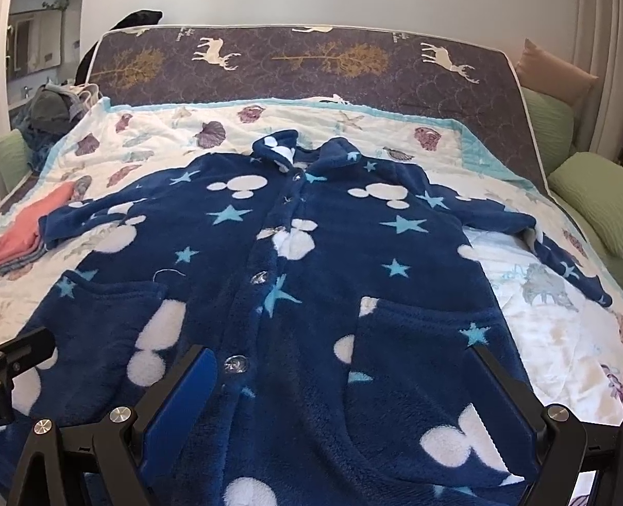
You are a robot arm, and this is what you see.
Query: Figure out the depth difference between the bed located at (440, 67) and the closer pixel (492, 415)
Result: 94.6 cm
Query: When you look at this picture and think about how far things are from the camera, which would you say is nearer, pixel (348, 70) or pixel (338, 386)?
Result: pixel (338, 386)
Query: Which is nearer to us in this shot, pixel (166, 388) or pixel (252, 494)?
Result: pixel (166, 388)
